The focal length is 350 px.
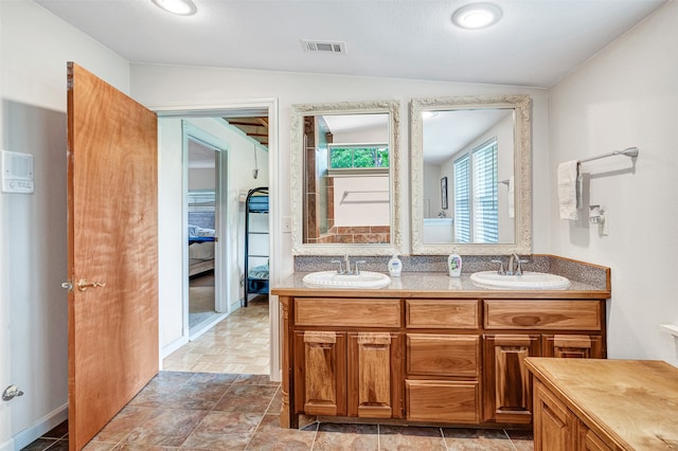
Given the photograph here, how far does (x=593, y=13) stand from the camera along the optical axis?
1528mm

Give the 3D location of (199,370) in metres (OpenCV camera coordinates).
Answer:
(-1.09, 1.13, 2.75)

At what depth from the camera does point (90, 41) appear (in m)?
2.21

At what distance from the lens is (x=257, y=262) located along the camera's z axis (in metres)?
4.94

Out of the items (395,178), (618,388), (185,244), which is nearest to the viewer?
(618,388)

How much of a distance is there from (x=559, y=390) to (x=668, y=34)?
1.50 m

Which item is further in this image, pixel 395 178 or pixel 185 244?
pixel 185 244

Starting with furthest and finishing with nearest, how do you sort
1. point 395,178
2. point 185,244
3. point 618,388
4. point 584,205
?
point 185,244, point 395,178, point 584,205, point 618,388

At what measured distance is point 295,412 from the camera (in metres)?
1.96

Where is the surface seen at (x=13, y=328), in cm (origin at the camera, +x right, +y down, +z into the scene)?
(-163, 52, 176)

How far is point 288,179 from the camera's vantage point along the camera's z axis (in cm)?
248

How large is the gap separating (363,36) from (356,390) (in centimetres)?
191

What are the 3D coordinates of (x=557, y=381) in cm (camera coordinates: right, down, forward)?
(82, 58, 131)

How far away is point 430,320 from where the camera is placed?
6.18 ft

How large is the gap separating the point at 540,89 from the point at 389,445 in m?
2.40

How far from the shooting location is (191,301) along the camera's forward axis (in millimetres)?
4996

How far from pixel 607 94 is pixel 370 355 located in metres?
1.84

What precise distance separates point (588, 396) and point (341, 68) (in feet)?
7.09

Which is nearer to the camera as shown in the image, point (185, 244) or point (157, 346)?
point (157, 346)

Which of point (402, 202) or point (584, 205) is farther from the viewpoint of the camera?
point (402, 202)

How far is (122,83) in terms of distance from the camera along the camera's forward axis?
2494 mm

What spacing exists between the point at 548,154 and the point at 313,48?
1.68 metres

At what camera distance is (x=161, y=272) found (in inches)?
115
